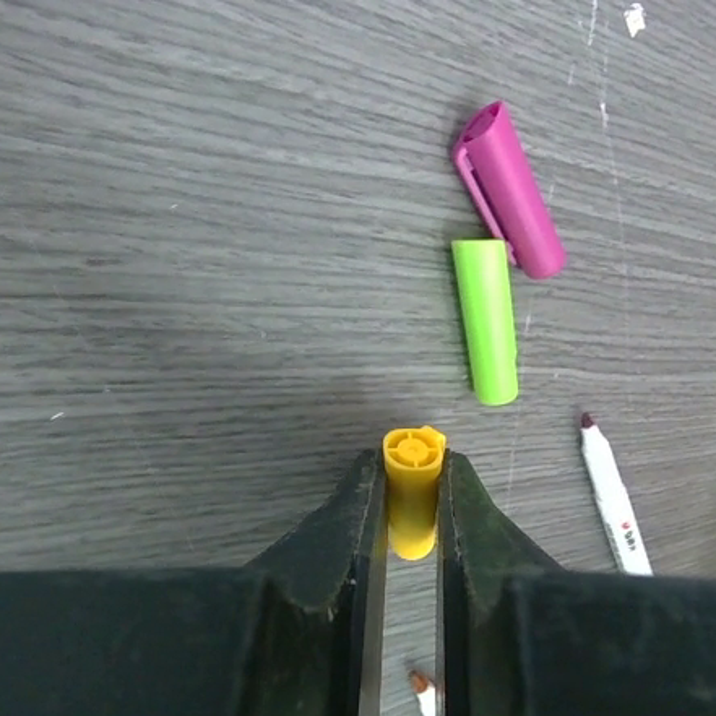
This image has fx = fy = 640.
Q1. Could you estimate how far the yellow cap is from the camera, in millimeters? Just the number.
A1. 135

